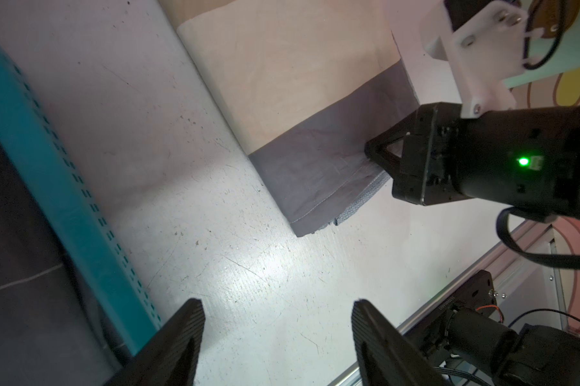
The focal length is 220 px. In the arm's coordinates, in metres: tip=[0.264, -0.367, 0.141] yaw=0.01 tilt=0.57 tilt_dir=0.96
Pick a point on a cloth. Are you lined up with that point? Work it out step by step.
Cloth: pixel (300, 67)
Going straight down, the gripper lands at: (232, 242)
Error right in the image ≈ 0.064 m
Error up in the image ≈ 0.159 m
Image right, in the arm's axes = (cos(yaw), sin(yaw)) = (cos(0.01), sin(0.01)) = (1.000, 0.010)
Image up, in the arm's axes = (-sin(yaw), cos(yaw)) = (-0.010, 1.000)
Move = error right × image right + error up × image up = 0.064 × (1.000, 0.010) + 0.159 × (-0.010, 1.000) = (0.062, 0.160) m
Target = tip + move = (0.264, -0.367) + (0.062, 0.160) = (0.326, -0.207) m
Distance to move = √(0.062² + 0.160²) = 0.172 m
Lined up (within 0.02 m)? 0.172 ≥ 0.02, so no
